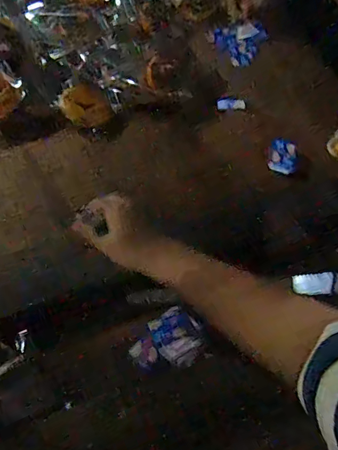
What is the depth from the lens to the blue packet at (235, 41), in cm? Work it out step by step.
Edges: (210, 36), (268, 36)
Real size across the view ≈ 12.1 cm
Apparent size = 268 − 210 = 58 px
Focal length ≈ 420 px
Depth = focal length × real size / apparent size = 420 × 12.1 / 58 = 87.6 cm
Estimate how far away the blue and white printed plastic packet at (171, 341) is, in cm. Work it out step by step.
Edges: (129, 348), (204, 348)
Real size across the view ≈ 10.3 cm
Apparent size = 204 − 129 = 75 px
Depth = focal length × real size / apparent size = 420 × 10.3 / 75 = 57.7 cm
